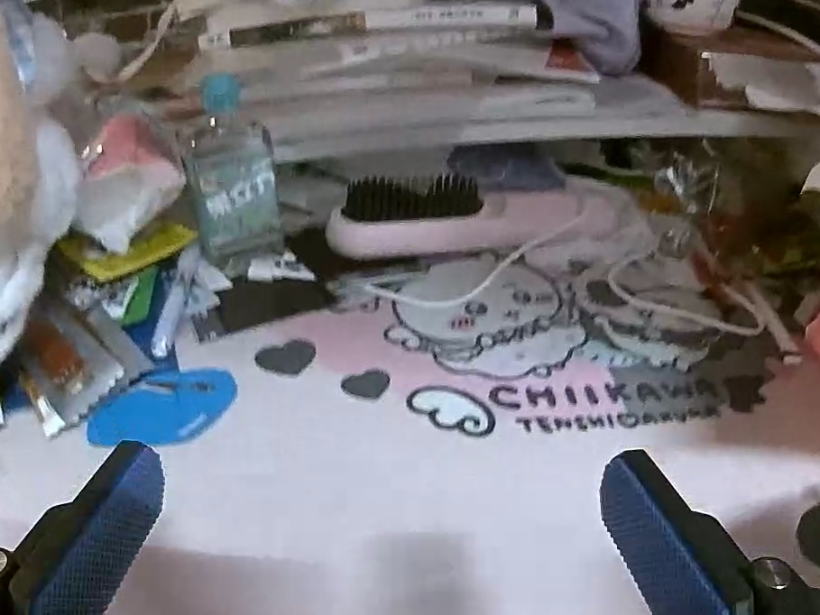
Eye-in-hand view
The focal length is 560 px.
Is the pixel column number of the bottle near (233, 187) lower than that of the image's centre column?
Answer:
Yes
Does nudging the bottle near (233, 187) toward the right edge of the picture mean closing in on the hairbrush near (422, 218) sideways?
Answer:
Yes
